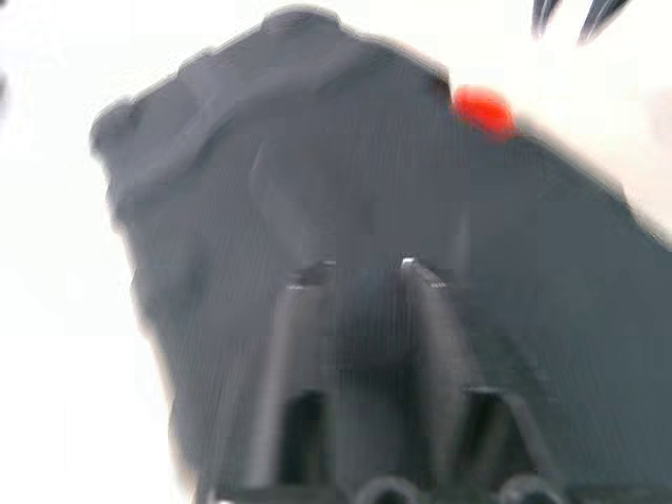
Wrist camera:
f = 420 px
(1) Has point (261, 265) got more than 10 in of space between it and the camera? (Y/N)
Solution: N.
(2) How distant is point (134, 318) from point (169, 437) in inches?
Solution: 1.8 in.
(3) Need depth of point (169, 437) from the camera. (Unit: inches)
Solution: 4.6 in.
(4) Point (183, 171) and point (382, 204): which is further from the camera?
Solution: Point (183, 171).
(5) Let me know the depth of point (497, 133). (Unit: inches)
Solution: 5.9 in.
(6) What is the depth value of point (475, 138) in inches?
Solution: 5.9 in.
(7) dist point (183, 171) to point (261, 265) in inches?
Solution: 2.4 in.
